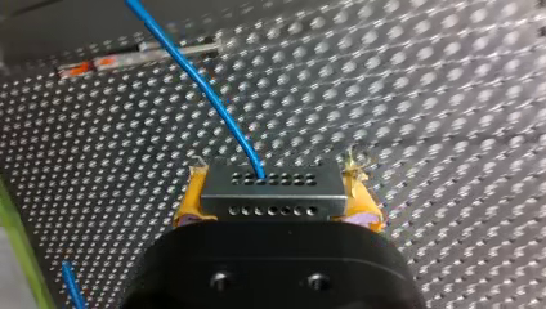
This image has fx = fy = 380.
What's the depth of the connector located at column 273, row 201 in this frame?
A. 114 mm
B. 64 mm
A
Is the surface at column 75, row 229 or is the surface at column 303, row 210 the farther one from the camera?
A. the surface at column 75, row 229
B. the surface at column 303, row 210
A
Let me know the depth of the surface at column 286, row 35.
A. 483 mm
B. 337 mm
B
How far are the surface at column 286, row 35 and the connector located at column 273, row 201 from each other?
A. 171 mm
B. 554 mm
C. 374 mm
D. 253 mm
D
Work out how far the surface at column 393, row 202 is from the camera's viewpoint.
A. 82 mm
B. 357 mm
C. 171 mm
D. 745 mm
B
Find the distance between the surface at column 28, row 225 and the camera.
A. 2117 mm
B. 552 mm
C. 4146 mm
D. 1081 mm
B
